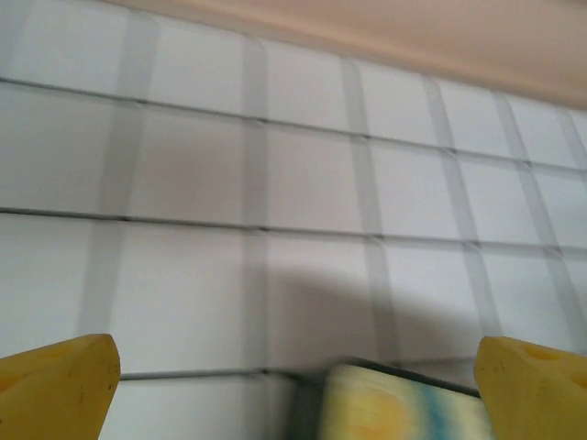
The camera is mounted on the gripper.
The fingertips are 15.6 cm off the tabletop.
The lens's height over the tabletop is 25.1 cm.
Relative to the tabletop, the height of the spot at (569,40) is 5.9 cm.
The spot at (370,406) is 8.7 cm above the tabletop.
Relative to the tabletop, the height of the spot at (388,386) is 8.7 cm.
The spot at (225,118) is 0.0 cm above the tabletop.
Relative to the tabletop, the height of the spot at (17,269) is 0.0 cm.
